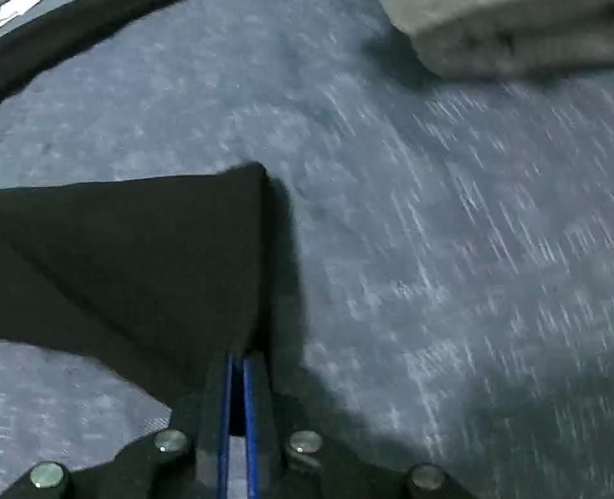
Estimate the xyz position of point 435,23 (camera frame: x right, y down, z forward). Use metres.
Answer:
(0.067, -0.110, 0.167)

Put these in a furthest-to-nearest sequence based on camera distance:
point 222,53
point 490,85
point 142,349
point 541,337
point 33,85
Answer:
point 33,85, point 222,53, point 490,85, point 142,349, point 541,337

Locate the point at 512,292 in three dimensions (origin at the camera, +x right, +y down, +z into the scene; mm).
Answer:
(83, 16, 145)

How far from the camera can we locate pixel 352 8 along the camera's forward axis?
25.9cm

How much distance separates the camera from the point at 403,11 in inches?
6.57

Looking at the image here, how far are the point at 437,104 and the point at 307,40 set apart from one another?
10.7 cm

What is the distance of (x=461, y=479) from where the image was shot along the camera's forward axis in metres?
0.119

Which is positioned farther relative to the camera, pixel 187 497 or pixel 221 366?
pixel 221 366

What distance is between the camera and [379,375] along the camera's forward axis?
5.60 inches

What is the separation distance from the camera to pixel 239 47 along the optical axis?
0.266m

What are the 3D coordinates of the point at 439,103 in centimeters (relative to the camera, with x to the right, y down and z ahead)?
(7.2, -7.6, 19.4)

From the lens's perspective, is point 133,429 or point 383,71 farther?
point 383,71

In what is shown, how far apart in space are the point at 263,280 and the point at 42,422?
0.443ft

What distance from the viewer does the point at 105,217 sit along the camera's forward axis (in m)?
0.198

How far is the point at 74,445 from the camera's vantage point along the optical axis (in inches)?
5.78

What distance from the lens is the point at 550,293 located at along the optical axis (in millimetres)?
141

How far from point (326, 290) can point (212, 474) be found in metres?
0.101

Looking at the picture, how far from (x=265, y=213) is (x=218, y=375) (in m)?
0.092

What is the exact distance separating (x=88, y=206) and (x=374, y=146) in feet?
0.529

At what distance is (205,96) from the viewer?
24.5 centimetres

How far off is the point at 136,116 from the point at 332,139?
15.4cm

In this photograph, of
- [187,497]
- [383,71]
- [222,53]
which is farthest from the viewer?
[222,53]

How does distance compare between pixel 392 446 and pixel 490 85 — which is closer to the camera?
pixel 392 446
